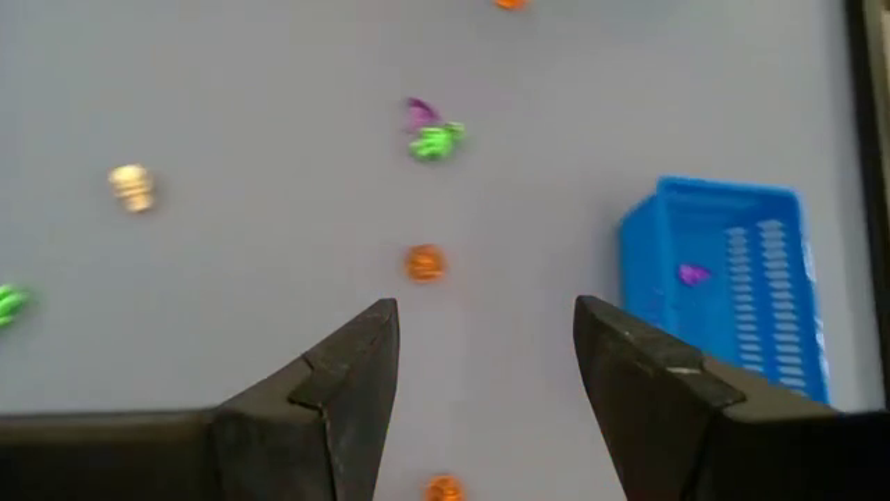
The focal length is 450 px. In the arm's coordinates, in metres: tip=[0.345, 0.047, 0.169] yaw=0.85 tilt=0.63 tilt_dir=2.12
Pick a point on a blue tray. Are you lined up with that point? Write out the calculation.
Blue tray: at (730, 280)
Where the gripper would land if lowered straight down: (402, 346)
Offset right in the image ≈ 0.242 m
Offset up in the image ≈ 0.049 m
Image right, in the arm's axes = (cos(yaw), sin(yaw)) = (cos(0.85), sin(0.85)) = (0.660, 0.751)
Image up, in the arm's axes = (-sin(yaw), cos(yaw)) = (-0.751, 0.660)
Move = offset right × image right + offset up × image up = 0.242 × (0.660, 0.751) + 0.049 × (-0.751, 0.660) = (0.123, 0.214) m
New position = tip + move = (0.345, 0.047) + (0.123, 0.214) = (0.468, 0.261) m
Length of the move = √(0.123² + 0.214²) = 0.247 m
Lined up (within 0.02 m)? 0.247 ≥ 0.02, so no
